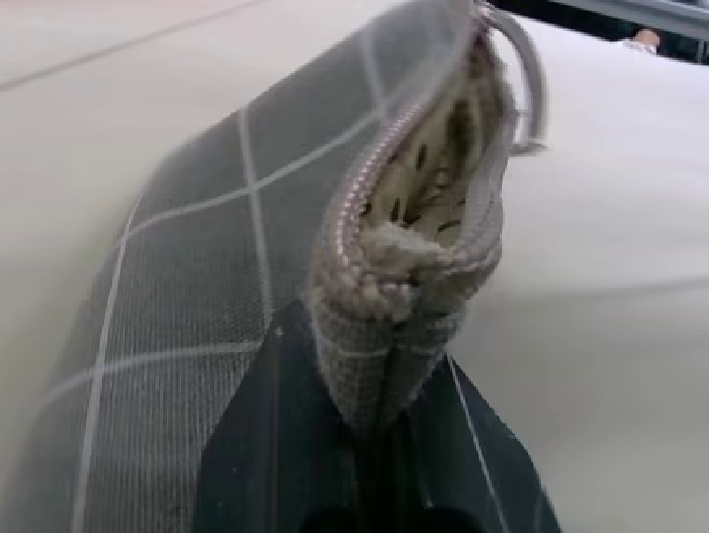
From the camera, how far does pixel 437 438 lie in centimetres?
6.3

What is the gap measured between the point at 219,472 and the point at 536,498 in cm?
3.0

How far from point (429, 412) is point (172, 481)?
0.045 metres

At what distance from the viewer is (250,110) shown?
172 millimetres

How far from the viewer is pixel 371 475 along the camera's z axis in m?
0.067

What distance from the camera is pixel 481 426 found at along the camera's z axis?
6.6 cm

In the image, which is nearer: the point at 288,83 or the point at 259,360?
the point at 259,360

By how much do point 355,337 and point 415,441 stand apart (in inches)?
0.48

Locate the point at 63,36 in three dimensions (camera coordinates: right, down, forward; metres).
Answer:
(-0.167, -0.133, 0.354)

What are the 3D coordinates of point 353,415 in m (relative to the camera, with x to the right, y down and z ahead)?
(0.000, 0.015, 0.065)

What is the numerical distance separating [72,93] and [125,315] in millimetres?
214

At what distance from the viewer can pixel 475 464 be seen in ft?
0.203

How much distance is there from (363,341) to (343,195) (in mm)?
16

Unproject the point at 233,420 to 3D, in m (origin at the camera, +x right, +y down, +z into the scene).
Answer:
(-0.013, 0.016, 0.066)

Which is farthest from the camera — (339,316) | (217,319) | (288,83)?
(288,83)

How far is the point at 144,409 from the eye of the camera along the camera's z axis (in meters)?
0.104

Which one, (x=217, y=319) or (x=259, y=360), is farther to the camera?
(x=217, y=319)

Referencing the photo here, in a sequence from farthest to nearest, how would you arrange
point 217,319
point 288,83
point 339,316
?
point 288,83
point 217,319
point 339,316

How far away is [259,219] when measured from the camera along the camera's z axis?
0.140 metres

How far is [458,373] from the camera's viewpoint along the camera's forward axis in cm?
7.2

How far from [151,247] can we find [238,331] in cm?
4.2

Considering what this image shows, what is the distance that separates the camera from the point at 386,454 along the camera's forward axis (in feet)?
0.217

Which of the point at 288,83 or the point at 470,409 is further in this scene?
the point at 288,83
